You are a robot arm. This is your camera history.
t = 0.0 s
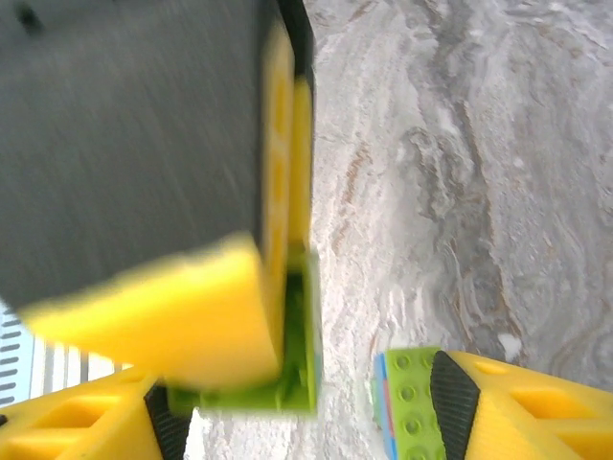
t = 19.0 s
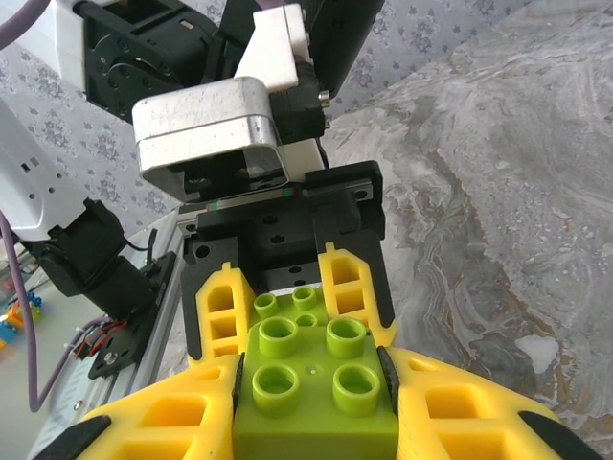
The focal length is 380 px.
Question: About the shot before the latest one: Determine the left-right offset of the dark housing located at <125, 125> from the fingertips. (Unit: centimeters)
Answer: The arm's lateral step to align the jaws with the dark housing located at <125, 125> is 2.3 centimetres to the left.

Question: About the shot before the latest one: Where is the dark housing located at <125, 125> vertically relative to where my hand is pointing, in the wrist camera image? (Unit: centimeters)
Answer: Aligning the fingers with the dark housing located at <125, 125>, as seen in the wrist camera, takes a vertical move of 6.4 centimetres up.

